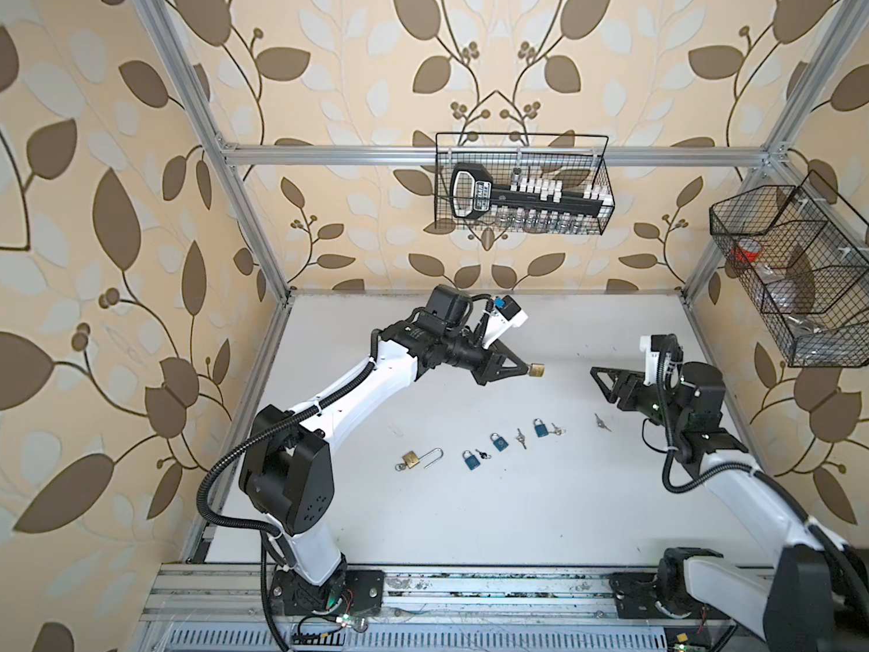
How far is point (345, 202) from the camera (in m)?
1.044
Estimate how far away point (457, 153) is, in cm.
92.3
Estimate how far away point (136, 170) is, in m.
0.725
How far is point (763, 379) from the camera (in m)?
0.982
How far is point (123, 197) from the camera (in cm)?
70.5
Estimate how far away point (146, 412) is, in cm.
74.6
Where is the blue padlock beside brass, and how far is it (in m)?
(472, 463), 0.904 m
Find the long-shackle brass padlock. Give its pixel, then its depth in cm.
(410, 460), 90.6 cm
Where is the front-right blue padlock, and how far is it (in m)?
(540, 430), 0.951 m
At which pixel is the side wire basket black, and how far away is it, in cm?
(831, 292), 74.0 cm
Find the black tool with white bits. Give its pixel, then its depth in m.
(473, 195), 0.863 m
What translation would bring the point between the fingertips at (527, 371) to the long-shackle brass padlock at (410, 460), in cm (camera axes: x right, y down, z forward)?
-22.6, 20.0, 14.0
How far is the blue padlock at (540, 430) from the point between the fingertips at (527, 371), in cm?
24.4
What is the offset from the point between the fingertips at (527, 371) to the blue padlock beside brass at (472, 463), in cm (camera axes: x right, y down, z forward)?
-9.5, 20.6, 13.9
